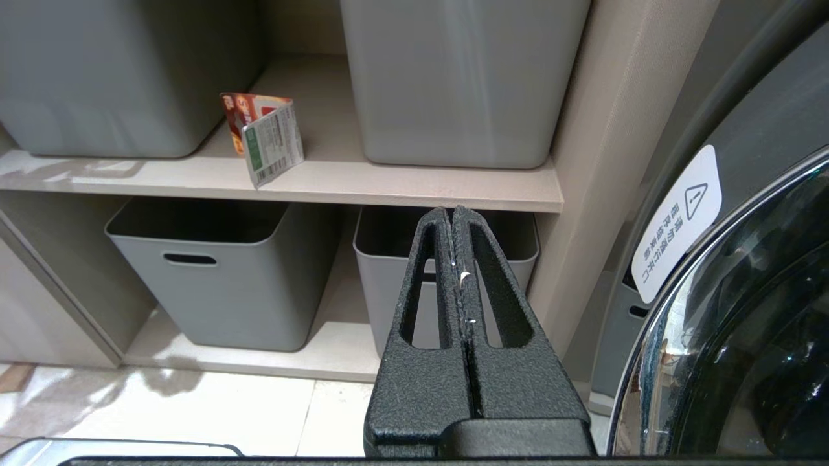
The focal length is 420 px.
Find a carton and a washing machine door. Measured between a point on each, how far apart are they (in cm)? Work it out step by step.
Carton: pixel (265, 132), depth ~ 47.4 cm
Washing machine door: pixel (745, 323), depth ~ 19.3 cm
Offset across the image ~ 36.0 cm
Depth offset = 47.4 - 19.3 = 28.1 cm
Straight-line distance = sqrt(offset across the image**2 + depth offset**2) = sqrt(36.0**2 + 28.1**2) = 45.7 cm
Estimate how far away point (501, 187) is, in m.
0.499
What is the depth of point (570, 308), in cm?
51.7
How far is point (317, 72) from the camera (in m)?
0.744
